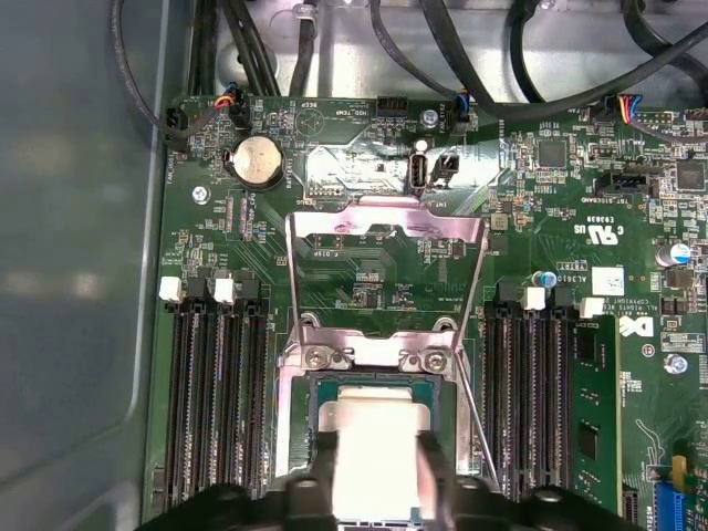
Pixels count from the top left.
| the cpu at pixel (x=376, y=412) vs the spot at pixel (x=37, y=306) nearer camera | The spot at pixel (x=37, y=306). |
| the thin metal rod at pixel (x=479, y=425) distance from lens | 171 mm. |
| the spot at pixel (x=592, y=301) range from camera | 157 mm. |
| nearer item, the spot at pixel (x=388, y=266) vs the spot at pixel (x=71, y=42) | The spot at pixel (x=71, y=42). |
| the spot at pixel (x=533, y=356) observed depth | 172 mm. |
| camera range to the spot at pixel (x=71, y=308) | 130 mm. |
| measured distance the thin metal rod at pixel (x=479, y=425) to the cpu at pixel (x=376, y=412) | 42 mm. |
